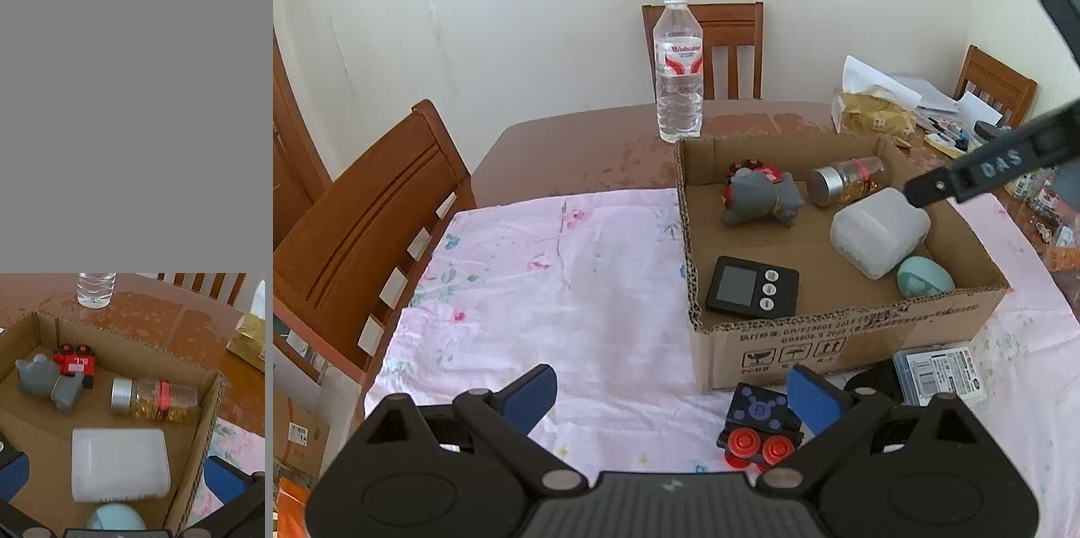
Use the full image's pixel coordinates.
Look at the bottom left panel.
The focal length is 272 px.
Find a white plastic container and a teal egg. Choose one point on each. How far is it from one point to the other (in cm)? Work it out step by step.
White plastic container: pixel (120, 464), depth ≈ 22.0 cm
Teal egg: pixel (116, 518), depth ≈ 21.1 cm
Gap in the image plane ≈ 4.7 cm
Depth gap = 22.0 - 21.1 = 0.9 cm
Distance = √(gap in the image plane² + depth gap²) = √(4.7² + 0.9²) = 4.8 cm
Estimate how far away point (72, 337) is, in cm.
33.4
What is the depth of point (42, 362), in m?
0.27
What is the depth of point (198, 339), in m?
0.43
